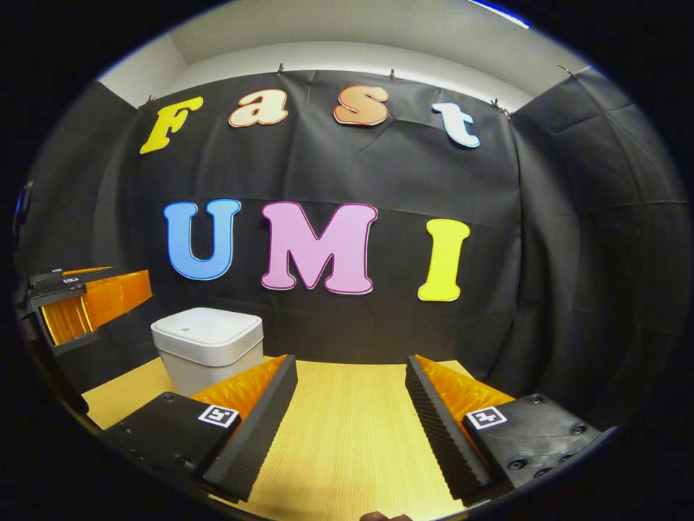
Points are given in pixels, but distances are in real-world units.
What distance separates point (282, 104) from point (269, 108)? Roughly is fine.
0.05 m.
Is the separation between point (269, 108) and the camera under 0.3 m?
No.
How far back from the lens is point (222, 191)? Roughly is fine.
0.64 m.
Does point (417, 226) fall at a range of less than 0.4 m from the camera?
No.
Depth estimate for point (369, 176), please. Roughly is fine.
0.67 m.
What's the distance between point (369, 176) and point (417, 226)? Roughly is fine.
0.23 m.
what's the real distance point (391, 140) to point (302, 200)
Roughly is fine.
0.38 m.
Under 1 m from the camera, point (391, 140)?
Yes.
